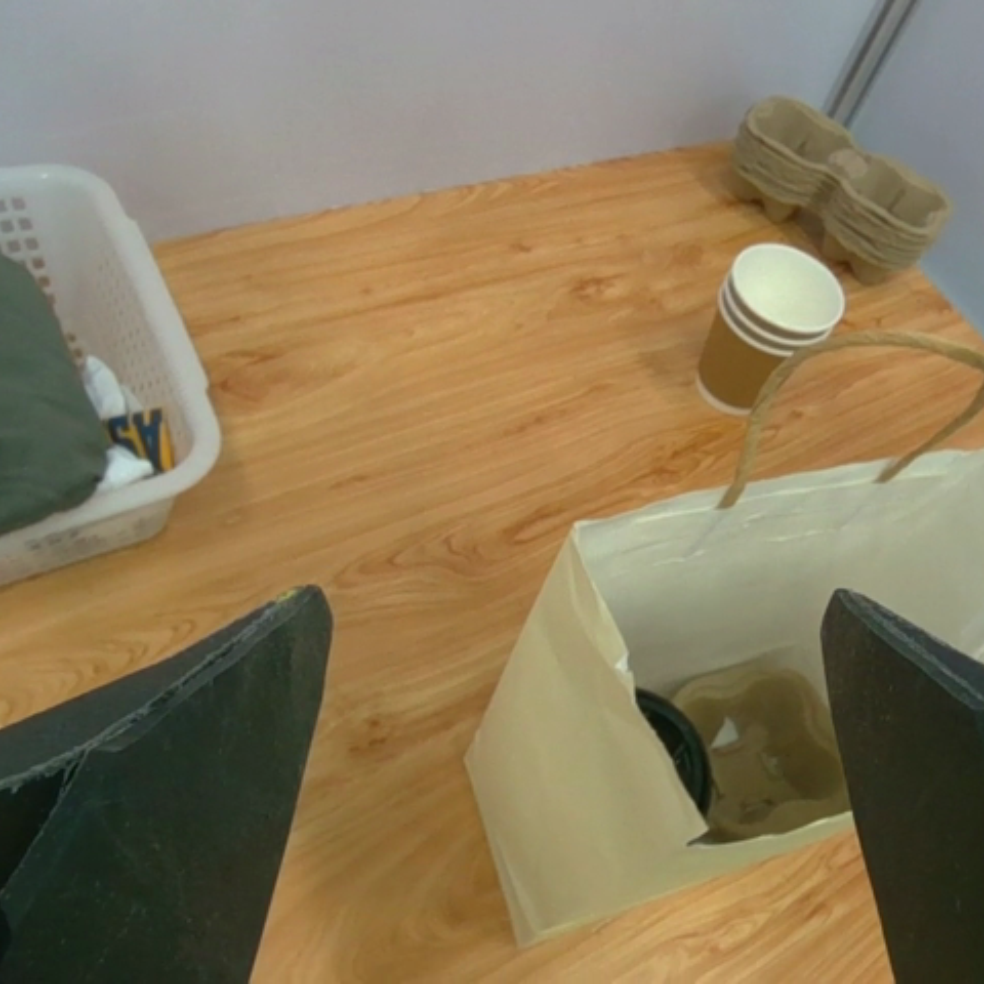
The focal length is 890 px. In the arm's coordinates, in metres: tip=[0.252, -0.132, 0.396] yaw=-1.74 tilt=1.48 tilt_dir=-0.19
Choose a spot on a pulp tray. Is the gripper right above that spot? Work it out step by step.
Pulp tray: pixel (765, 757)
Going straight down, the gripper lands at: (415, 944)
Error right in the image ≈ 0.198 m
Error up in the image ≈ 0.109 m
Image right, in the arm's axes = (cos(yaw), sin(yaw)) = (cos(-1.74), sin(-1.74)) = (-0.168, -0.986)
Image up, in the arm's axes = (-sin(yaw), cos(yaw)) = (0.986, -0.168)
Move = error right × image right + error up × image up = 0.198 × (-0.168, -0.986) + 0.109 × (0.986, -0.168) = (0.074, -0.214) m
Target = tip + move = (0.252, -0.132) + (0.074, -0.214) = (0.326, -0.346) m
Length of the move = √(0.074² + (-0.214)²) = 0.226 m
Lined up (within 0.02 m)? 0.226 ≥ 0.02, so no
